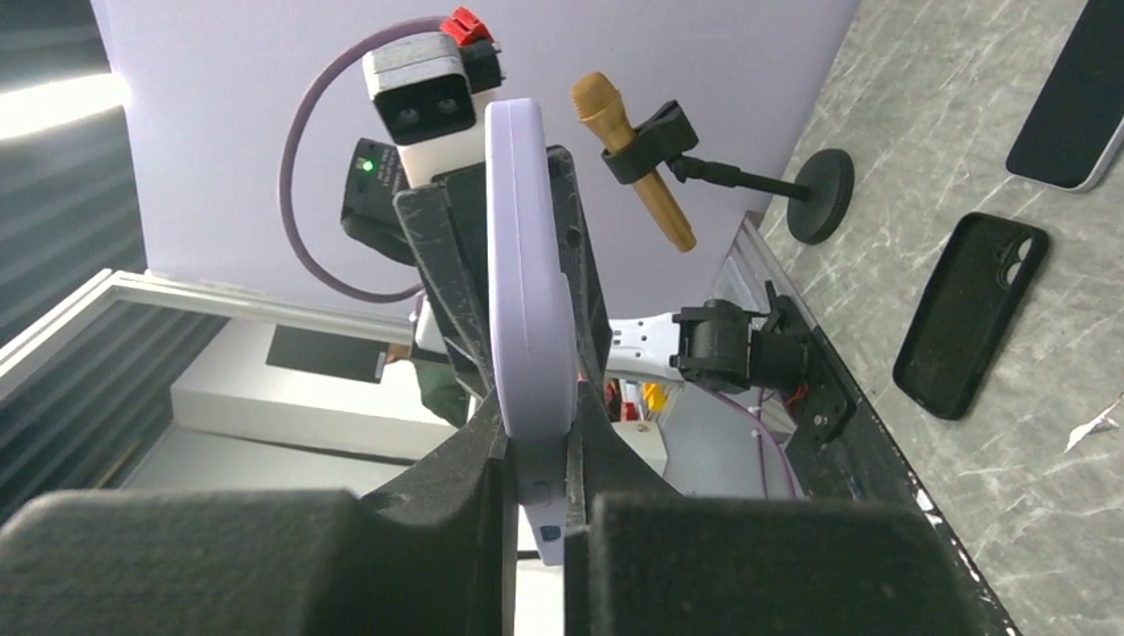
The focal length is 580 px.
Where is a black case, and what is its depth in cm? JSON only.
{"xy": [969, 298], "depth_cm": 43.2}
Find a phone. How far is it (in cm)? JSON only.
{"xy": [1067, 145], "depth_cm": 37.5}
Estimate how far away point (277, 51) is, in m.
0.711
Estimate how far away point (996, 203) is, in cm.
42.7
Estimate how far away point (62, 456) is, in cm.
255.6
